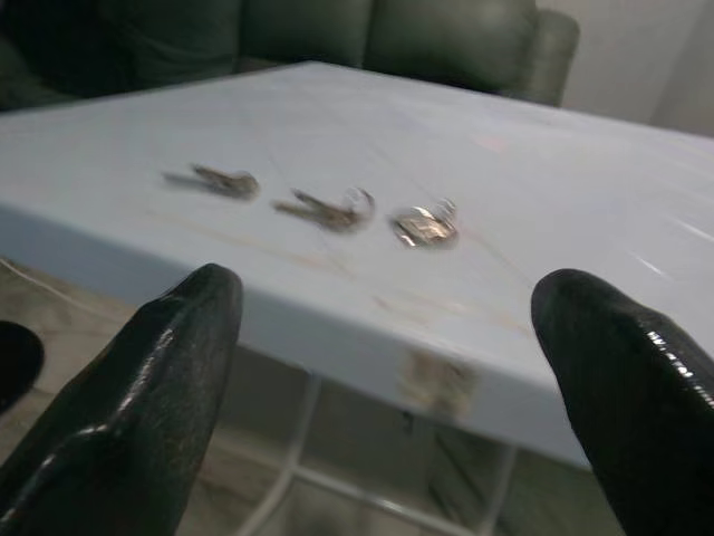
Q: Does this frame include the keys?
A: Yes
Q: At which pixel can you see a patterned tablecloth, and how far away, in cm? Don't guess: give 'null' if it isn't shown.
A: null
